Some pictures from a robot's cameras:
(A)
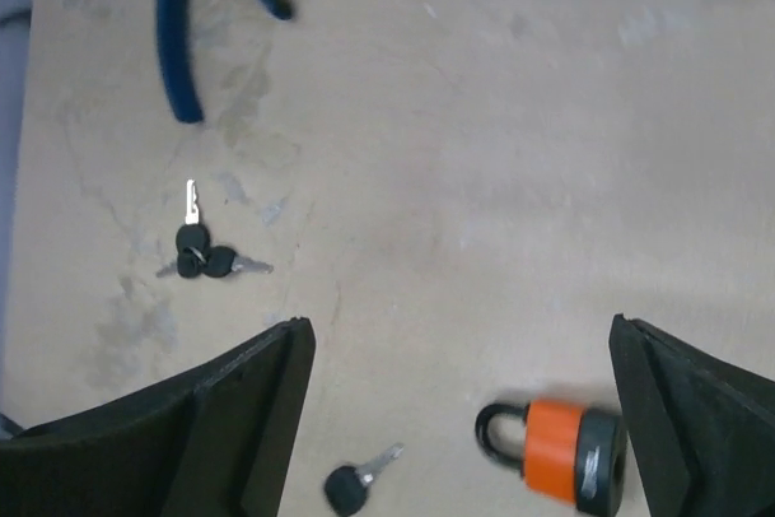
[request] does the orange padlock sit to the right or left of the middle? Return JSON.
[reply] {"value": "right"}
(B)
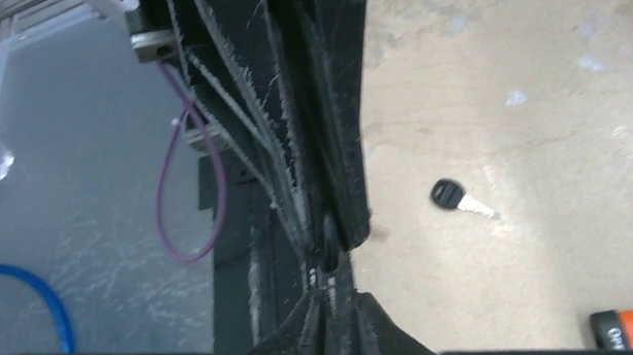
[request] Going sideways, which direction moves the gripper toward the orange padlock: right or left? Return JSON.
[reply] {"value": "right"}
